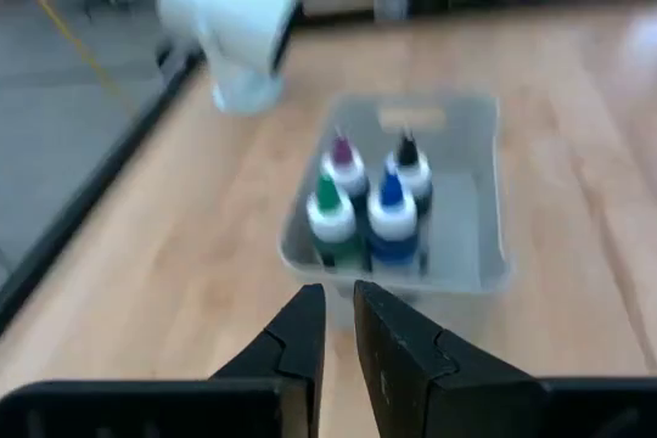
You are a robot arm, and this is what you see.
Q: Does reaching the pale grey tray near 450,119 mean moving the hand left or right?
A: right
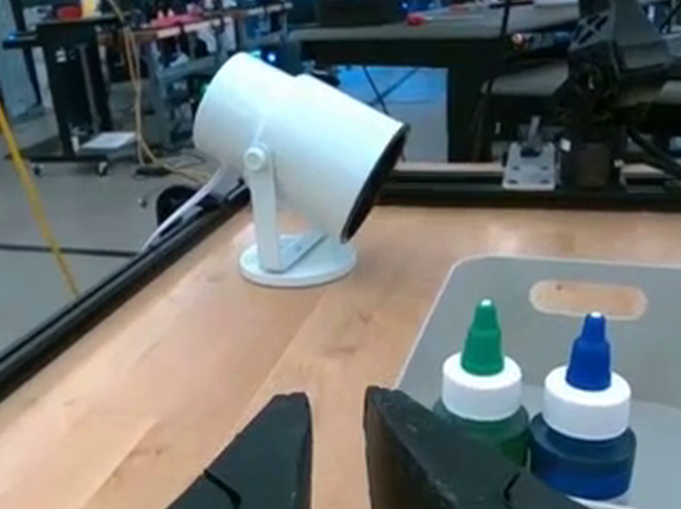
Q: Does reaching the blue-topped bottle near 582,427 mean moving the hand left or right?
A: right
